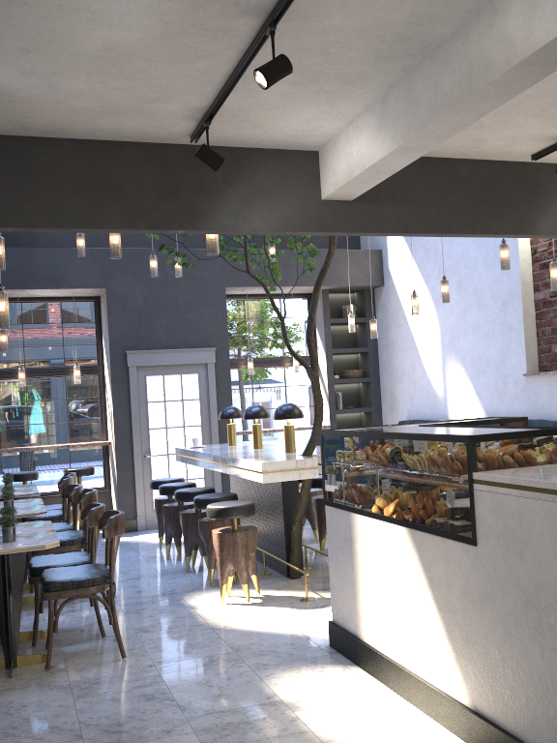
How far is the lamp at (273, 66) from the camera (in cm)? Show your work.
Edge pixels: (269, 30), (290, 73)
Physical span ≈ 19.0 cm
Span in pixels = √((290 − 269)² + (73 − 30)²) = 48 px
Focal length ≈ 860 px
Distance = focal length × physical span ÷ span in pixels = 860 × 19.0 ÷ 48 = 340.4 cm
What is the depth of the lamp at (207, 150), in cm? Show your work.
Edge pixels: (205, 127), (223, 163)
Physical span ≈ 21.2 cm
Span in pixels = √((223 − 205)² + (163 − 127)²) = 40 px
Distance = focal length × physical span ÷ span in pixels = 860 × 21.2 ÷ 40 = 455.8 cm
